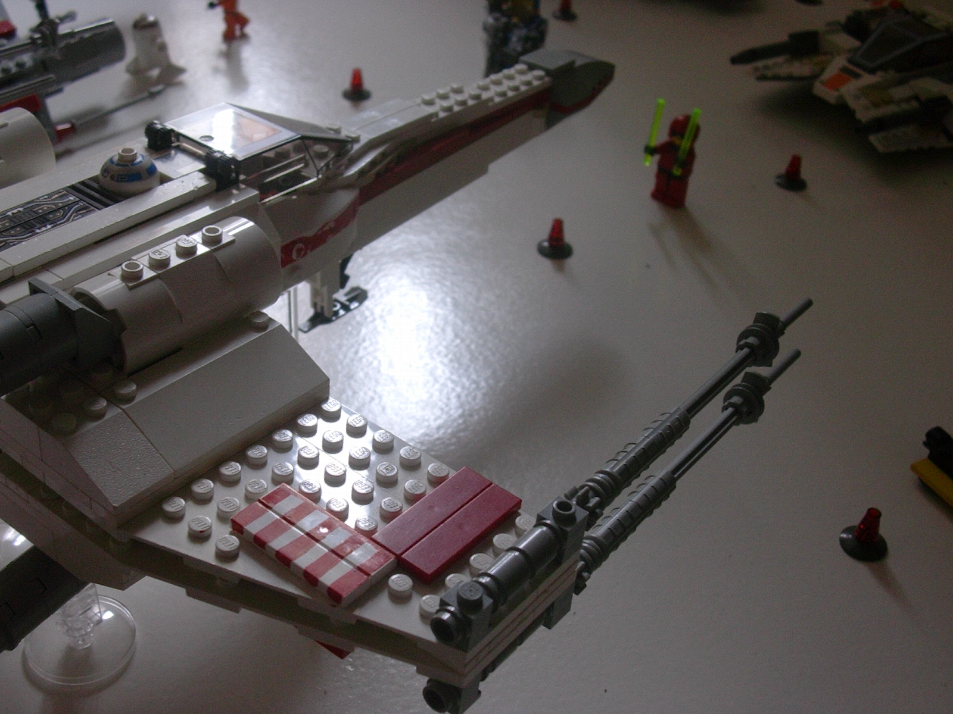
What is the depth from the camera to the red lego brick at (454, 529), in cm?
26.0
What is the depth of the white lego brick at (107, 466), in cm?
25.6
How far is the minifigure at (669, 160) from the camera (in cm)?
59.7
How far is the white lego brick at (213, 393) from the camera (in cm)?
27.8
